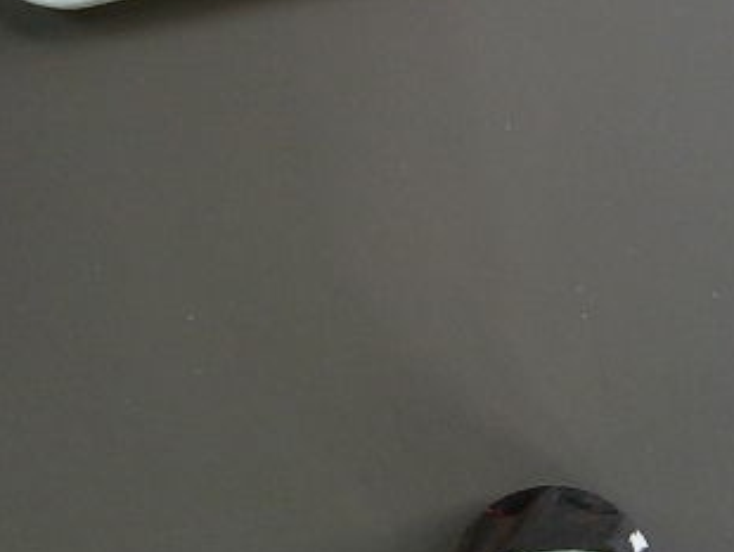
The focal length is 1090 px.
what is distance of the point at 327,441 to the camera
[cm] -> 36.0 cm
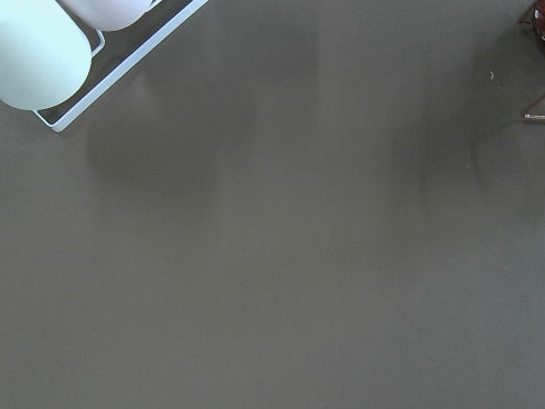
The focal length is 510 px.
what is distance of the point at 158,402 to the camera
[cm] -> 40.6 cm
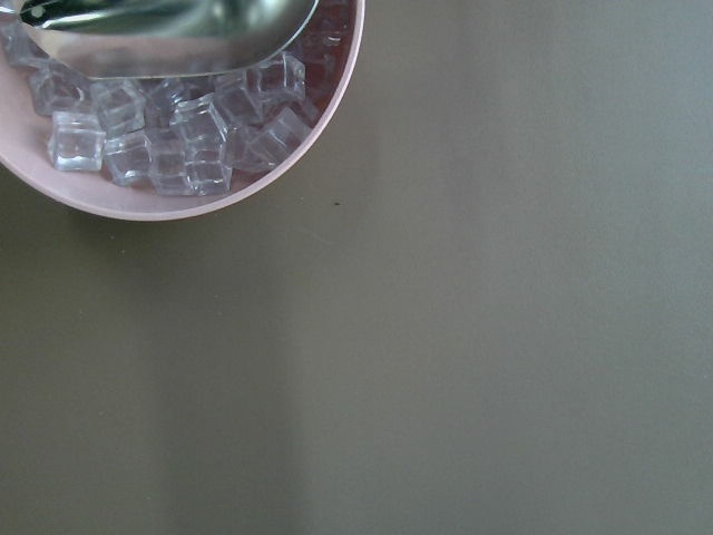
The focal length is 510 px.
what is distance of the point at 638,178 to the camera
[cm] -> 33.2 cm
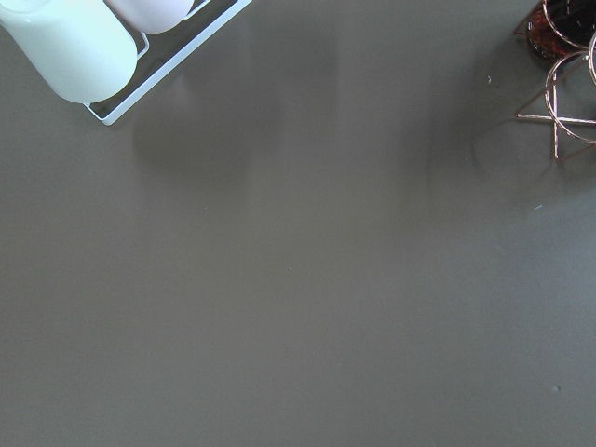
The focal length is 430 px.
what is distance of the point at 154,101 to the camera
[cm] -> 43.6 cm
